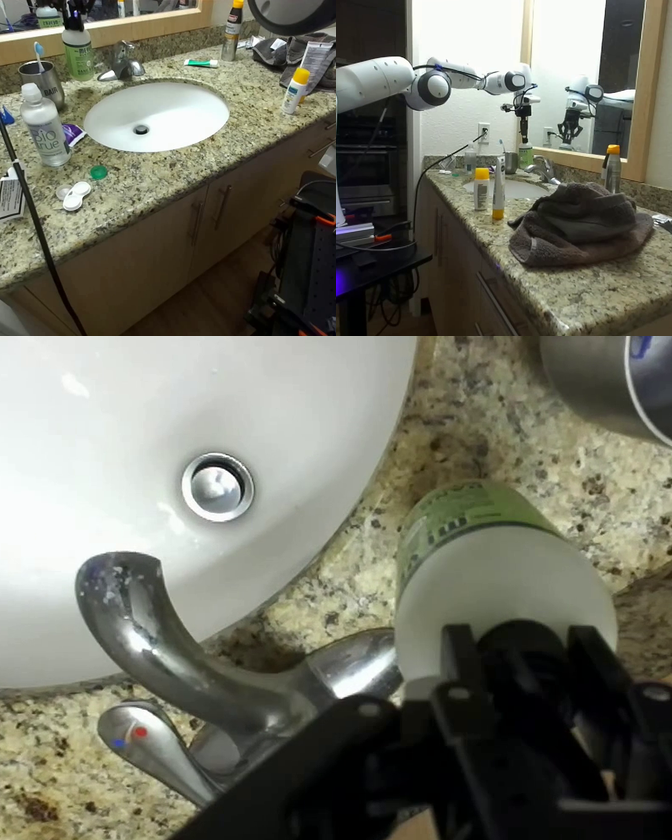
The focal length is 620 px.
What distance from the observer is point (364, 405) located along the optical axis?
313mm

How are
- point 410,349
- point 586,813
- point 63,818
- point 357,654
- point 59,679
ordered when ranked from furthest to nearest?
point 63,818, point 59,679, point 357,654, point 410,349, point 586,813

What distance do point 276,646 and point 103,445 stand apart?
0.137 m

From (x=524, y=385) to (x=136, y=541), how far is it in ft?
0.711

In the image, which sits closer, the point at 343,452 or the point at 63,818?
the point at 343,452

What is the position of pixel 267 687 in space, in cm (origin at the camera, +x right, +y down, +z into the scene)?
(-3.4, 5.0, 31.7)

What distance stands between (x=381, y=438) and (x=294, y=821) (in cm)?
25.6

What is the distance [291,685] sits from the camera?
33.3 cm

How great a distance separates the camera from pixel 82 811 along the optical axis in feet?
1.357

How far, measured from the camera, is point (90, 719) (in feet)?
1.262

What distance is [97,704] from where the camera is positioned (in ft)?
1.249

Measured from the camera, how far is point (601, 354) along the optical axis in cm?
20.2

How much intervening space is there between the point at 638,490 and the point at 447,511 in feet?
0.497

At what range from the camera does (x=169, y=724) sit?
0.242 m

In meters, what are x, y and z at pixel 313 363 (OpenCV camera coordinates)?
(-0.010, -0.109, 0.306)

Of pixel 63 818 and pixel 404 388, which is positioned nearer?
pixel 404 388

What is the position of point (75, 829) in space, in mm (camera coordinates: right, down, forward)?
(-165, 155, 420)

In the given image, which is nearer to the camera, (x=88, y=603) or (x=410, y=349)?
(x=88, y=603)

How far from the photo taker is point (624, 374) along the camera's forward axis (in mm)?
188

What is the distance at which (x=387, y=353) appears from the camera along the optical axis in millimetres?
301

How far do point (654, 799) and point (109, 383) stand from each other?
0.295 m

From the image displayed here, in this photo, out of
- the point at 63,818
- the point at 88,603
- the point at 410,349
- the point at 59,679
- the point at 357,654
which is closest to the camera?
the point at 88,603

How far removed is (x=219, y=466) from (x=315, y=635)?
106 millimetres
